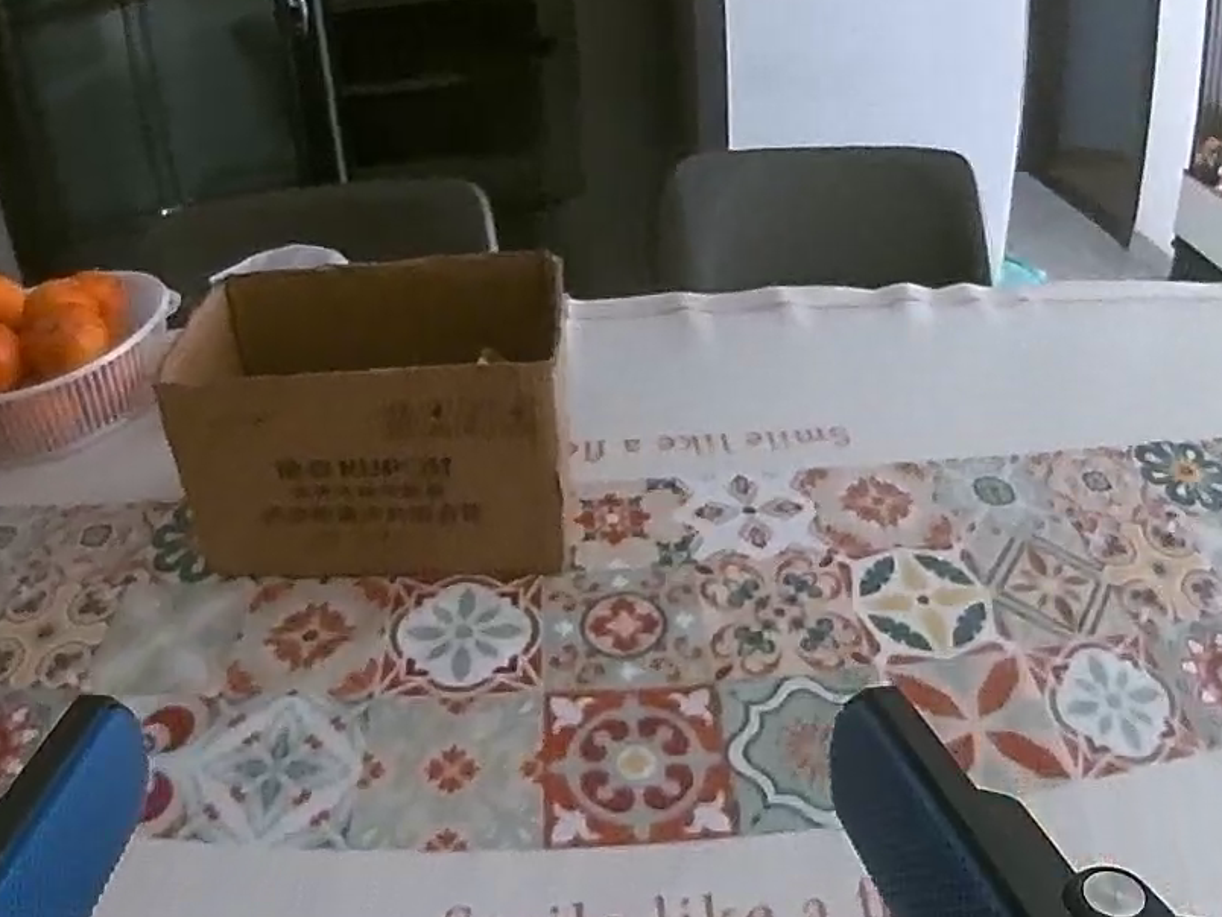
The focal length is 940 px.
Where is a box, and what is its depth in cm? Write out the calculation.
Position in the image: (356, 418)
Endpoints: (162, 416), (558, 414)
Size in pixels = sqrt((558 - 162)**2 + (416 - 414)**2) = 396 px
Real size ~ 23.0 cm
Distance from the camera = focal length * real size / size in pixels = 940 * 23.0 / 396 = 54.6 cm
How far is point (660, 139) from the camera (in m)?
1.834
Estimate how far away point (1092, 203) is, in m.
3.005
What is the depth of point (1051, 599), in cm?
49.8
